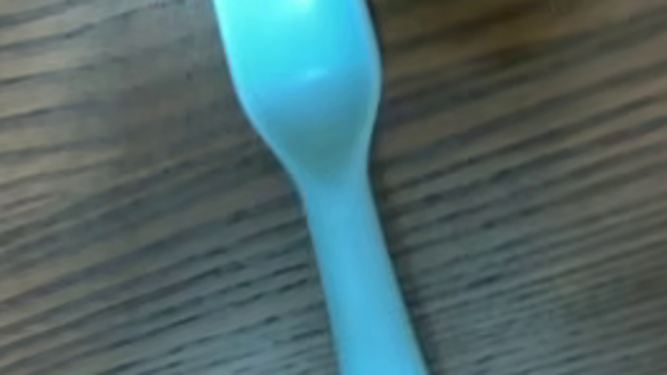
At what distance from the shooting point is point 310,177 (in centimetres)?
13.9

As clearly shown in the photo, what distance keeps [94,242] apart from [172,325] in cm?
2.3

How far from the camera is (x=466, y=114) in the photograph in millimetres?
147

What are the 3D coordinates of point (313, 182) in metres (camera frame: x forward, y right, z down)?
(0.139, -0.004, -0.001)

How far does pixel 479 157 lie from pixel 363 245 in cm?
2.7

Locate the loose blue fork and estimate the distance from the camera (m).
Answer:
(333,195), 0.139 m

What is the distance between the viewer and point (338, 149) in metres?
0.14

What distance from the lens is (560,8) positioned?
140 millimetres

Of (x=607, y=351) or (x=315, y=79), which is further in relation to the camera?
(x=607, y=351)

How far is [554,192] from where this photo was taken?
0.501 feet

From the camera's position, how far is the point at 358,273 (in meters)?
0.14

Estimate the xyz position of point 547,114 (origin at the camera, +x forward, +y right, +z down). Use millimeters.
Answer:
(147, 38, -13)

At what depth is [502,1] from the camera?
0.14 metres

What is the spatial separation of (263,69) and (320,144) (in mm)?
16

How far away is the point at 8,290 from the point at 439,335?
0.279ft

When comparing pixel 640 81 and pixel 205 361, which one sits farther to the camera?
pixel 205 361

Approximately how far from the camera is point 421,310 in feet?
0.53
